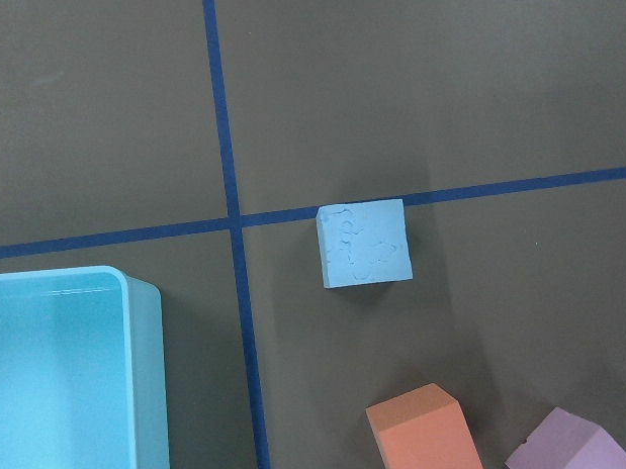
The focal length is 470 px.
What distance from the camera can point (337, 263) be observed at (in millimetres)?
332

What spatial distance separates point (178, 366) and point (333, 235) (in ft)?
0.55

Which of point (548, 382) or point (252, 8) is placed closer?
point (548, 382)

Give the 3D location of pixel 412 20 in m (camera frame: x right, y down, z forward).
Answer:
(0.088, -0.190, 0.416)

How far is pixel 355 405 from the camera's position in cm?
37.8

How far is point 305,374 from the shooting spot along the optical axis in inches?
14.92

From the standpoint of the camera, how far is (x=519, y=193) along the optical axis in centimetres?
40.3

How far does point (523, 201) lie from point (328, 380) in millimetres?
224

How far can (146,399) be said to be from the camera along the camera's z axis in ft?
1.00

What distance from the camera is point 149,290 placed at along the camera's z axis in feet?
1.14

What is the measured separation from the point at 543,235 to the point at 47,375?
1.383 feet

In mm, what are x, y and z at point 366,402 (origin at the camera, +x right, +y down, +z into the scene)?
(43, 136, 378)

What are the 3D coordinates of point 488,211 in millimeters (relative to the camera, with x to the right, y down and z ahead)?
(150, -19, 400)

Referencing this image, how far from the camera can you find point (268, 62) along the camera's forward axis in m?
0.41

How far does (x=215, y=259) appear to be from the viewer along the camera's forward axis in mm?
387

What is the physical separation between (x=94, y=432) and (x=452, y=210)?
0.34 m

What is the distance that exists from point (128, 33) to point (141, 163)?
0.376 feet

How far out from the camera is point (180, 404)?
0.37 meters

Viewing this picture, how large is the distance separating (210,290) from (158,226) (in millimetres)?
68

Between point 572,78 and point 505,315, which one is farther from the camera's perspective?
point 572,78

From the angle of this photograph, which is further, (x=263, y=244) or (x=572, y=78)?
(x=572, y=78)
